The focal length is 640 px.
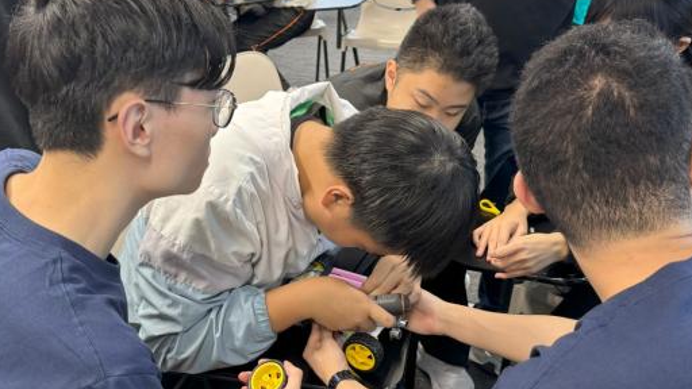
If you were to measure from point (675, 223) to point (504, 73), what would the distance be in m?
1.33

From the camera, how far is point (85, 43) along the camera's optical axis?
0.77 meters

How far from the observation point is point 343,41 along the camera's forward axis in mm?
3701

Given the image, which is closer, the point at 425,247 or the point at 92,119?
the point at 92,119

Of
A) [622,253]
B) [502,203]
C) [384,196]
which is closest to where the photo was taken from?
[622,253]

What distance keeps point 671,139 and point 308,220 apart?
707 mm

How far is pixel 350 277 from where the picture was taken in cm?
134

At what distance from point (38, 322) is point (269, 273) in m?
0.60

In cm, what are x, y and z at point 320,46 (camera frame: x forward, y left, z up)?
(443, 17, 101)

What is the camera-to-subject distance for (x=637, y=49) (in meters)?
0.75

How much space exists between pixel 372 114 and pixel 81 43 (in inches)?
20.8

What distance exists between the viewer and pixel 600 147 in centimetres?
71

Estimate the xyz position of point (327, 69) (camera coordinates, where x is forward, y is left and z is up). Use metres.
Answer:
(4.18, 0.11, 0.81)

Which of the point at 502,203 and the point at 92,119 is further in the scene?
the point at 502,203

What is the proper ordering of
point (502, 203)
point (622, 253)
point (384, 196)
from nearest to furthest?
point (622, 253) → point (384, 196) → point (502, 203)

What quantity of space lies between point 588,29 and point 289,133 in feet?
1.94

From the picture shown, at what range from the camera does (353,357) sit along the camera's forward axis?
1.20 m

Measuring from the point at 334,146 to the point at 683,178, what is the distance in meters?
0.61

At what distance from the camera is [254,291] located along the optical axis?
124cm

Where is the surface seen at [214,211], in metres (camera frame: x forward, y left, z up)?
(1.12, 0.23, -0.03)

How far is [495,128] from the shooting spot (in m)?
2.07

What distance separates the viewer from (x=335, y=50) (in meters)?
4.83
